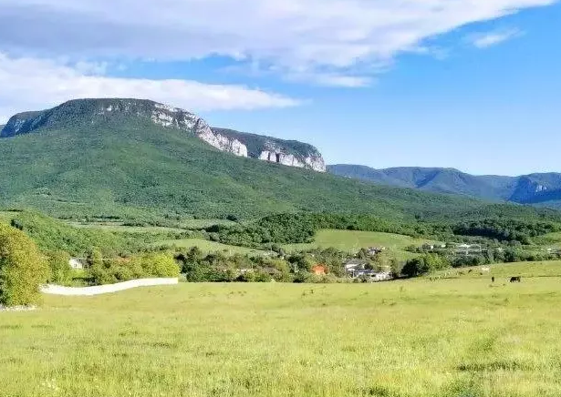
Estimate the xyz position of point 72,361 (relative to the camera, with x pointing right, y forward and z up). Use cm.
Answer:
(-696, 2082, -549)

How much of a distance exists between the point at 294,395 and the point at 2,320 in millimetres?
29999

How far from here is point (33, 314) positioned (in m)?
44.1

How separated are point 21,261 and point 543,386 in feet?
184

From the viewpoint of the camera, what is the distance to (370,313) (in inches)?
1549

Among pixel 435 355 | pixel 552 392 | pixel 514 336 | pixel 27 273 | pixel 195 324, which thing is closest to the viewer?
pixel 552 392

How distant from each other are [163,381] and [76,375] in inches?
117

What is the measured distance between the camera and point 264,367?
1884 cm

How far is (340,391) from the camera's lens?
14935mm

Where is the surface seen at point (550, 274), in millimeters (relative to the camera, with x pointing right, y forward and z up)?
(28689, 65035, -8108)

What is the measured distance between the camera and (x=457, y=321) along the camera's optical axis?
105 ft

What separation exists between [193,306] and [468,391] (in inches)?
1621

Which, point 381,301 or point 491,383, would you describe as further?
point 381,301

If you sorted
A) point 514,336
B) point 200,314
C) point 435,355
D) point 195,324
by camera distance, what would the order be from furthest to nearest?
point 200,314 > point 195,324 > point 514,336 > point 435,355

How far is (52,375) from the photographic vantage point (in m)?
18.3

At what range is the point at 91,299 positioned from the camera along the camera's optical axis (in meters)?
70.5

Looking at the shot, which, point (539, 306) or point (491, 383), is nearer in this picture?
point (491, 383)

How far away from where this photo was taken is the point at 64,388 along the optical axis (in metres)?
16.4

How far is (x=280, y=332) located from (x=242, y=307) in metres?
23.3

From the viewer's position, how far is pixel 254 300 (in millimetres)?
56569

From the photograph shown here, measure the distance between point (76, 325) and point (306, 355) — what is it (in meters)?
18.9

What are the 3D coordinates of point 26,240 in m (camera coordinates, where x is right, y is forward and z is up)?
(-28.10, 69.16, -4.72)

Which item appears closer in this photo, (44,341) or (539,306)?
(44,341)
